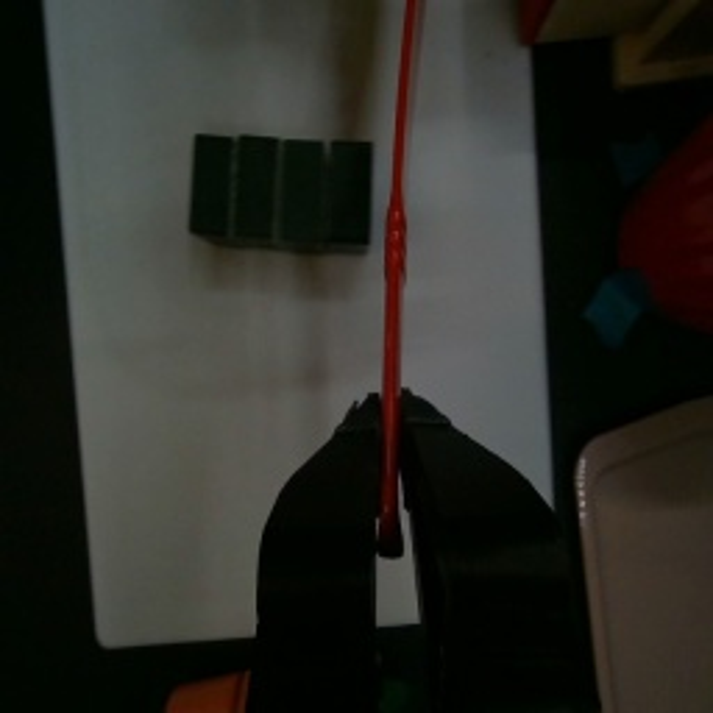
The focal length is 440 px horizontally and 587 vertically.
[request] What's the depth of the spot at (293, 360) in this frame, in inches?
[reply] 9
[request] What's the spatial distance between the spot at (229, 48) and the spot at (73, 346), in inches?
[reply] 6
[request] Guess how far the spot at (73, 346) is from the lens. Give it in inches.
[reply] 9
[request] How far from the camera would you say the spot at (229, 48) is, in inches?
[reply] 9
[request] how far away is the spot at (20, 591) from the camera in this shot
Give it in inches.
[reply] 10
[request] Camera-to-spot at (143, 530) range, in inches?
[reply] 9
[request] What's the distance from my viewpoint to the spot at (204, 602), in inches?
[reply] 9
